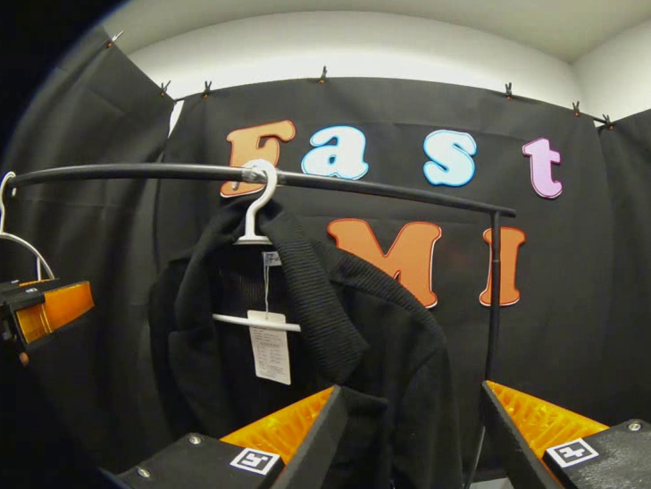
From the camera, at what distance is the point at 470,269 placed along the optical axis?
87.6 cm

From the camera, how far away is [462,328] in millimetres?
860

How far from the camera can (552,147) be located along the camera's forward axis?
2.847 ft

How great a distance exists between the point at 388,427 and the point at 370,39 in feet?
6.182

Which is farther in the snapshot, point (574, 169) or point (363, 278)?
point (574, 169)

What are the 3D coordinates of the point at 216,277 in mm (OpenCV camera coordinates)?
(-138, 44, 336)

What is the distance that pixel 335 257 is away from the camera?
274 millimetres

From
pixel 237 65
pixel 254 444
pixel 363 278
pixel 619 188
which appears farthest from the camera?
pixel 237 65

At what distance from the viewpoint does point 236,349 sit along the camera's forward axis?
1.090ft

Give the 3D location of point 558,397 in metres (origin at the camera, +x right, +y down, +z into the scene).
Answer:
(0.949, 0.776, 0.752)

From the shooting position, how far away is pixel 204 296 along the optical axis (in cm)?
29.7

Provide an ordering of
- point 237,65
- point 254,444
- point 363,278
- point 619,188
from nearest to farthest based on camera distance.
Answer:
point 254,444 < point 363,278 < point 619,188 < point 237,65

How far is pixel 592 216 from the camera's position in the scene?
808mm

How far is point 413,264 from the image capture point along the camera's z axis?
0.901 metres

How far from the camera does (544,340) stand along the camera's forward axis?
80.0cm

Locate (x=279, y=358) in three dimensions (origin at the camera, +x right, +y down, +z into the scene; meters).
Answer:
(-0.063, 0.152, 0.317)

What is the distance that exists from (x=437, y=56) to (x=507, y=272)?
1.393 meters

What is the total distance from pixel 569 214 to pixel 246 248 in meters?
1.176

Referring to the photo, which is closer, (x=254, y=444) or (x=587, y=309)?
(x=254, y=444)

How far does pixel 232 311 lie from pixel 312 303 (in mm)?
152

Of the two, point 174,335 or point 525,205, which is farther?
point 525,205

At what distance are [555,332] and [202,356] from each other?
1.171m

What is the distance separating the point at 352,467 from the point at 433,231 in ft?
2.725
